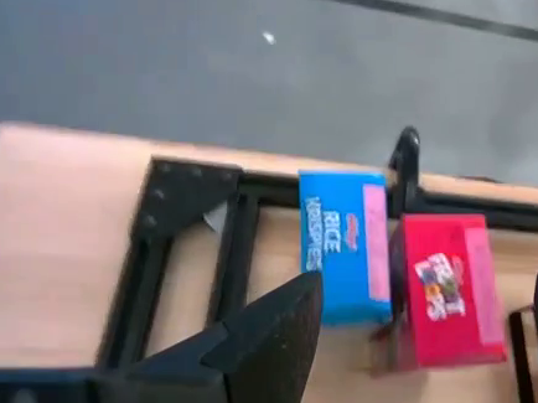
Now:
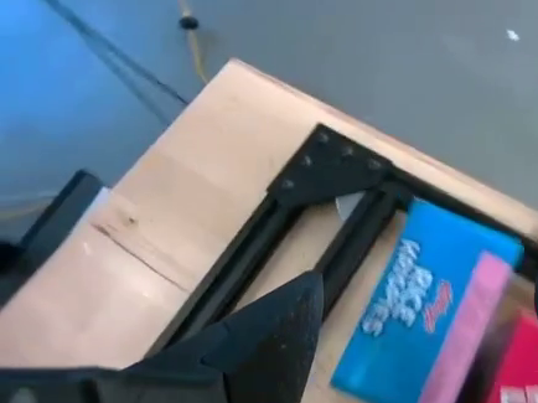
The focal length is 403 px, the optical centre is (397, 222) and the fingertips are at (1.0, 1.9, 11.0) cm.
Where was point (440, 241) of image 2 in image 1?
[333, 189]
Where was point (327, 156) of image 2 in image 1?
[178, 184]
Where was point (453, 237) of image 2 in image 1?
[339, 183]
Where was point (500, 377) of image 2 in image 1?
[409, 260]
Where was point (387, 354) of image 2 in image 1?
[333, 276]
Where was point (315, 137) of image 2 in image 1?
[157, 170]
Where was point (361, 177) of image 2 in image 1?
[220, 189]
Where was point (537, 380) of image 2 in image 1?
[432, 251]
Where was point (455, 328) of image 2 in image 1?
[369, 240]
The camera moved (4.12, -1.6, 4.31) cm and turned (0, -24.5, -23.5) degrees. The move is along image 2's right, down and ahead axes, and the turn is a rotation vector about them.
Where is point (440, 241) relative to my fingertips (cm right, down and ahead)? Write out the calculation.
Same point in image 1: (333, 189)
Lens distortion: small
Corrected for the turn = (333, 189) rotated by (0, 24.5, 23.5) degrees = (523, 201)
Disparity in x = 523 - 440 = 83 px
Pixels from centre = 523 - 397 = 126 px
Depth = (focal length × move right - pixels from centre × move ahead) / disparity = (403 × 4.12 - 126 × 4.31) / 83 = (1660.36 - 543.06) / 83 = 1117.3 / 83 = 13.5 cm
Right of the camera = (x - centre x) × depth / focal length = (440 - 397) × 13.5 / 403 = 1.4 cm
Down from the camera = (y - centre y) × depth / focal length = (241 - 222) × 13.5 / 403 = 0.6 cm
Offset = (right, down, depth) - fingertips = (1.4, 0.6, 13.5) - (1.0, 1.9, 11.0) = (0.4, -1.3, 2.5) cm
Would the fingertips close on that exact spot? no
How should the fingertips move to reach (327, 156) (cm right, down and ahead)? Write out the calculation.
Same point in image 1: (178, 184)
Lens distortion: small
Corrected for the turn = (178, 184) rotated by (0, 24.5, 23.5) degrees = (393, 146)
Disparity in x = 393 - 327 = 66 px
Pixels from centre = 393 - 397 = -4 px
Depth = (focal length × move right - pixels from centre × move ahead) / disparity = (403 × 4.12 - (-4) × 4.31) / 66 = (1660.36 - (-17.24)) / 66 = 1677.6 / 66 = 25.4 cm
Right of the camera = (x - centre x) × depth / focal length = (327 - 397) × 25.4 / 403 = -4.4 cm
Down from the camera = (y - centre y) × depth / focal length = (156 - 222) × 25.4 / 403 = -4.2 cm
Offset = (right, down, depth) - fingertips = (-4.4, -4.2, 25.4) - (1.0, 1.9, 11.0) = (-5.4, -6.1, 14.4) cm
Would the fingertips close on that exact spot? no
